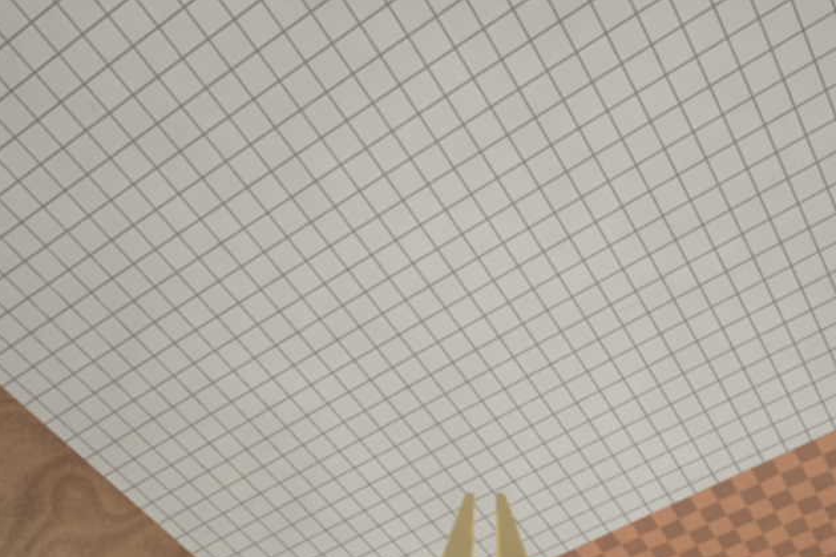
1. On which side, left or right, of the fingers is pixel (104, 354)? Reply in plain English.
Left, I think.
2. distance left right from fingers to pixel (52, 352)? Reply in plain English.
Around 0.232 m to the left.
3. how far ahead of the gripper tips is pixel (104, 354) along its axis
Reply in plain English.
Still 0.173 m.
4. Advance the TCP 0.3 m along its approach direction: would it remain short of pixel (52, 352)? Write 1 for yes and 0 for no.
0
